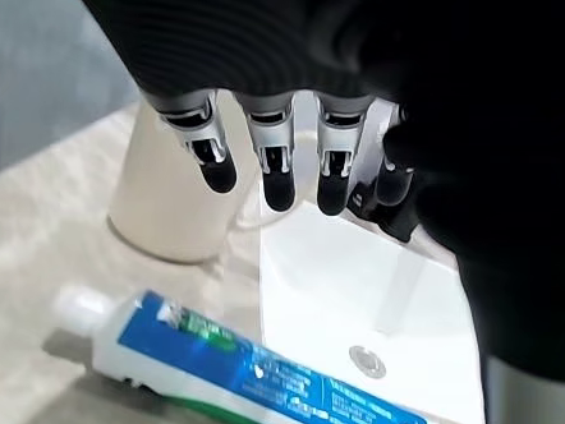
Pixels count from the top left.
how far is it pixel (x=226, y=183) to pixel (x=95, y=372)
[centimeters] Somewhere around 11.2 centimeters.
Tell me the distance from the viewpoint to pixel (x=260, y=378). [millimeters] Roughly 207 millimeters.
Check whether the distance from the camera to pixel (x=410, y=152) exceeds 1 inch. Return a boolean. true
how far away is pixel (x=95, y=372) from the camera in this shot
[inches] It's about 7.7 inches away.
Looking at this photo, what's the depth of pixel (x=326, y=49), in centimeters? Roughly 7.3 centimeters from the viewpoint.
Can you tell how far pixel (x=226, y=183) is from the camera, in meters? It's about 0.181 meters away.
